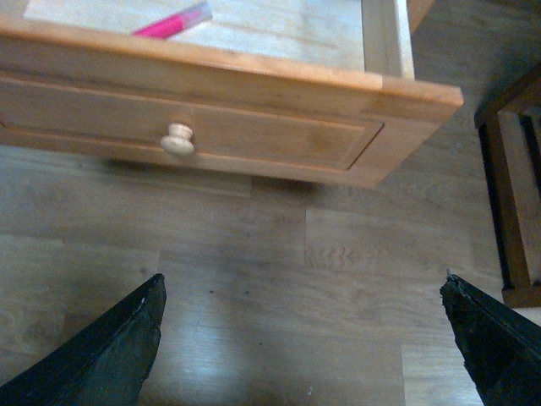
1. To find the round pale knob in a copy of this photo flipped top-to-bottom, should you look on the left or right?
left
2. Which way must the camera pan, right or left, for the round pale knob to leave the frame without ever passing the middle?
right
